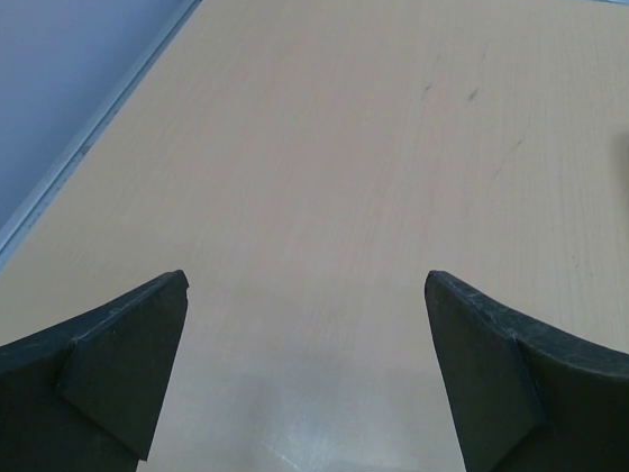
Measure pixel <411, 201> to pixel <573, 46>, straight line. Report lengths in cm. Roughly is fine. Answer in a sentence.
distance from pixel <411, 201> to pixel <573, 46> is roughly 22 cm
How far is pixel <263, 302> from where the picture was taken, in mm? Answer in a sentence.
Along the camera's viewing axis, pixel <263, 302> is 241 mm out.
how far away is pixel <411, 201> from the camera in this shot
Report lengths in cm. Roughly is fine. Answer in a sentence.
Measured from the camera, pixel <411, 201> is 27 cm away.
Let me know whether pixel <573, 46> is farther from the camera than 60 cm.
nope
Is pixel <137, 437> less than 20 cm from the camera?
yep
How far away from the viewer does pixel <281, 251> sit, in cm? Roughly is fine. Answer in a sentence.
The estimated depth of pixel <281, 251> from the camera is 26 cm.
